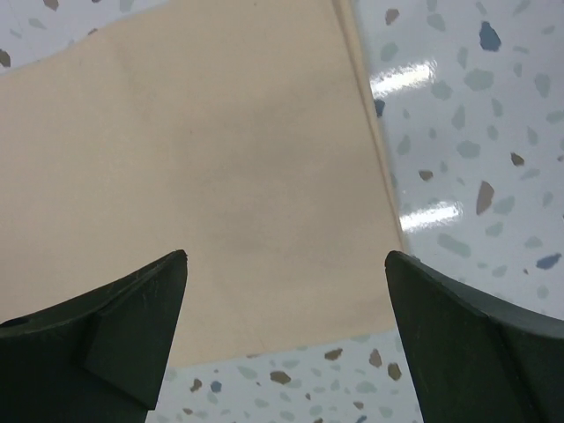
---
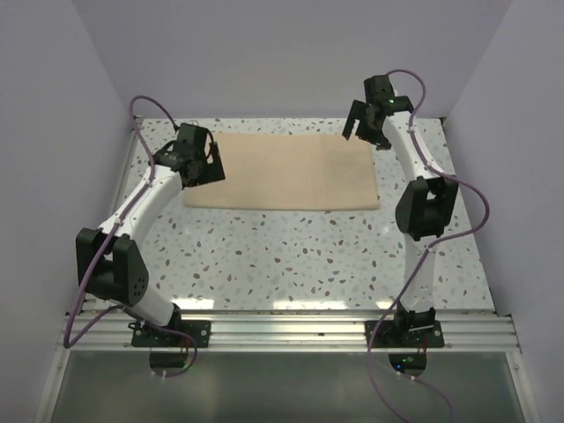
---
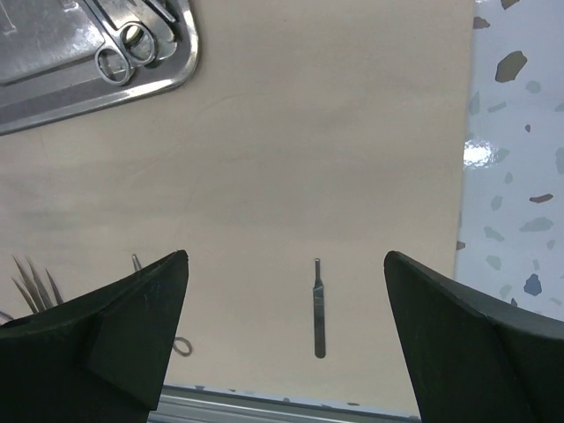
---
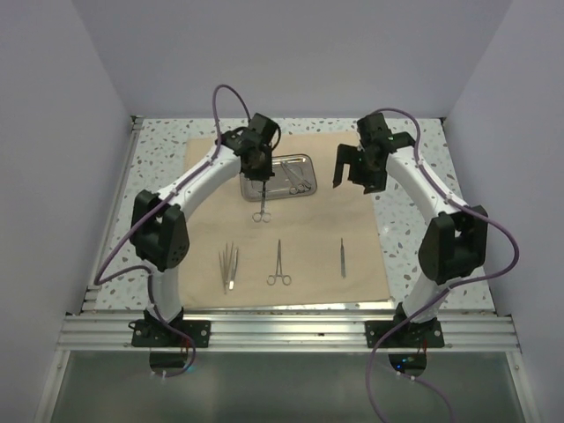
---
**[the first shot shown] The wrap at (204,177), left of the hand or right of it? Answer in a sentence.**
The wrap at (204,177) is positioned to the gripper's left.

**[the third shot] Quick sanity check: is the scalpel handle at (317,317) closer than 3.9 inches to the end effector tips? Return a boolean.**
false

